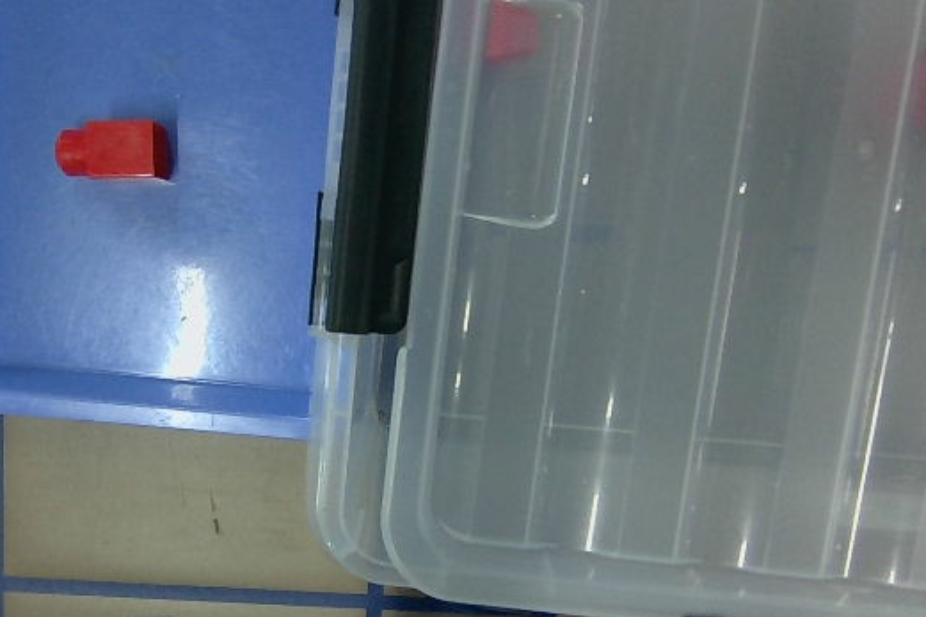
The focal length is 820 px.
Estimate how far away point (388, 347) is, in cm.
33.2
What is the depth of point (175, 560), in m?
0.52
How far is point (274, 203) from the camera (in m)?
0.48
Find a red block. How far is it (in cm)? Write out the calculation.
Position in the image: (116, 150)
Edge pixels: (55, 150), (171, 150)
Span in the image = 171 − 55 = 116 px
Physical span ≈ 6.3 cm
Distance = focal length × physical span / span in the image = 820 × 6.3 / 116 = 44.5 cm
